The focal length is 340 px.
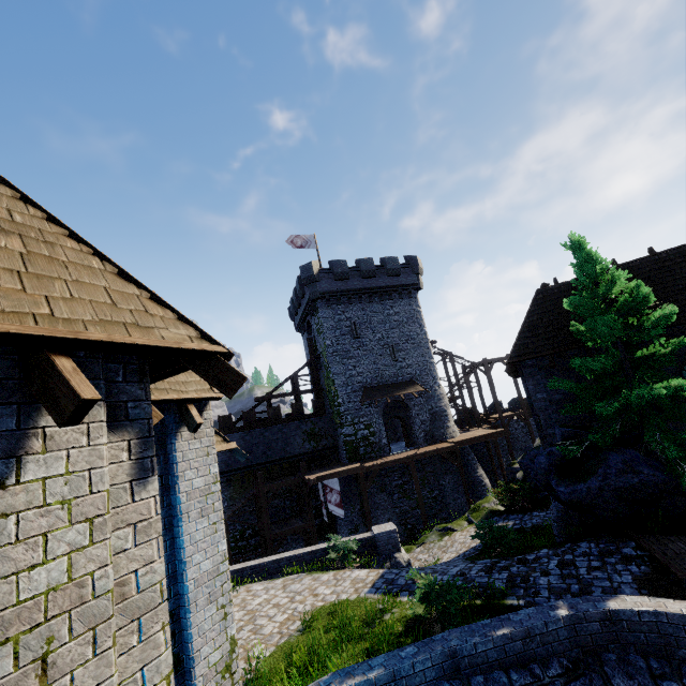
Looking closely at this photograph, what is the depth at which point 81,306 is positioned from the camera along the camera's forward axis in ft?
9.94

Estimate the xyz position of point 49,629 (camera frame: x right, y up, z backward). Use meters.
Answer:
(-1.98, -1.94, -2.32)

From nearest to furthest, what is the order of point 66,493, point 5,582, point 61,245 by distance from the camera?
point 5,582 < point 66,493 < point 61,245

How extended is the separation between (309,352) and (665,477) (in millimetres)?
28201

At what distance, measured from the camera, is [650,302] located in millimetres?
10805

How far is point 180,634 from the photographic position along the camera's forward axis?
596 centimetres

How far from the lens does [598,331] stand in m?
11.0

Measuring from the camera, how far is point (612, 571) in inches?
336

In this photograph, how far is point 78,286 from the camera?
3213mm

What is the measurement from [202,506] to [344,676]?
12.8 feet

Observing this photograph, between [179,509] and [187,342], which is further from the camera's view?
[179,509]

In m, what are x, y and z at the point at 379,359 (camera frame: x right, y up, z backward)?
(3.22, -1.45, -29.88)

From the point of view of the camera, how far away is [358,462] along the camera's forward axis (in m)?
27.0

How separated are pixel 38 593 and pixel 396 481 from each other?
2687 cm

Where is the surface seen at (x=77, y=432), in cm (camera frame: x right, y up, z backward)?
(-214, -72, -277)

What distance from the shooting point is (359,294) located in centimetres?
3066

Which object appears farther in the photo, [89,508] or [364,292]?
[364,292]

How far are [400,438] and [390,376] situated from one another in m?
9.86

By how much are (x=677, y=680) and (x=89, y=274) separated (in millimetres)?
10471

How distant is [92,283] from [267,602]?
11097 mm

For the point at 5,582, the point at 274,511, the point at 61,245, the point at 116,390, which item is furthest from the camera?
the point at 274,511

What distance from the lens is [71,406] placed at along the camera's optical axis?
2.44 m

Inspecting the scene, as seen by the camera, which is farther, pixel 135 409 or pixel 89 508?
pixel 135 409
